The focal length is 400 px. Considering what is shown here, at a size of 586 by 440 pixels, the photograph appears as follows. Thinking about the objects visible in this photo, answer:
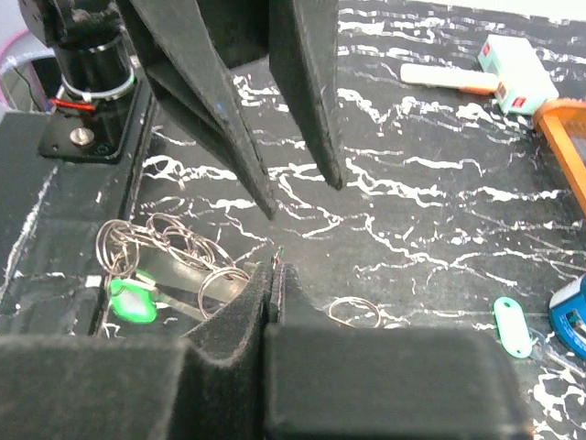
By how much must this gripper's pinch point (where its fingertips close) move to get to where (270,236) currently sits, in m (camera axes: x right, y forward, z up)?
(-0.012, 0.183, 0.005)

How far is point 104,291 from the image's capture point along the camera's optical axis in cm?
29.0

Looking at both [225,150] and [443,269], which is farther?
[443,269]

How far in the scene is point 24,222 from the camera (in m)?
0.31

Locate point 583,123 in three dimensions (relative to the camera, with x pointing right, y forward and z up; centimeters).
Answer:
(33.0, 44.6, 11.0)

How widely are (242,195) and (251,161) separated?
0.672 ft

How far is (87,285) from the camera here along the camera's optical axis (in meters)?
0.29

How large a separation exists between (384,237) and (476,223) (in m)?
0.10

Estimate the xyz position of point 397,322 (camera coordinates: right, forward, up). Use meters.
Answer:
(0.080, 0.303, -0.078)

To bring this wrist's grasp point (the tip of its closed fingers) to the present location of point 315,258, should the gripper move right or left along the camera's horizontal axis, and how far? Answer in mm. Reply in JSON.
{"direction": "right", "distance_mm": 25}

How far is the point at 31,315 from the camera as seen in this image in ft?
0.90

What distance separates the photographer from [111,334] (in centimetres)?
27.1

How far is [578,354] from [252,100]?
37.4 cm

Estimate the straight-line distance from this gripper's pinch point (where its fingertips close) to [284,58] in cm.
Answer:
8.5

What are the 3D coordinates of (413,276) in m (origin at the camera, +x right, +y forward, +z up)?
(0.100, 0.327, -0.047)

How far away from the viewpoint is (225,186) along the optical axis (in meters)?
0.36

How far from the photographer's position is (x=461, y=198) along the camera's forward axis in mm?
385

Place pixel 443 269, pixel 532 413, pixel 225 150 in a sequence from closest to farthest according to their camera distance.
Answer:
1. pixel 225 150
2. pixel 532 413
3. pixel 443 269

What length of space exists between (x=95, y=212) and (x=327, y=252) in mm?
194

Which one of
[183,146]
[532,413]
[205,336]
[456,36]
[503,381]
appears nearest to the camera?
[503,381]

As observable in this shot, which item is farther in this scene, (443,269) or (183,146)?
(183,146)

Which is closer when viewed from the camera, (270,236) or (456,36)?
(270,236)

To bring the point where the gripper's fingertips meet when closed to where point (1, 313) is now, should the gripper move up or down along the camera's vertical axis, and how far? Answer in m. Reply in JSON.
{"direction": "down", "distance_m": 0.045}

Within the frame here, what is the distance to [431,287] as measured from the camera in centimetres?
32.3

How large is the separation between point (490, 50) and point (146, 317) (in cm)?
50.9

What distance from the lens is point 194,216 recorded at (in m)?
0.33

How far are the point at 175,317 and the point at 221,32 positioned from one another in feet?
0.65
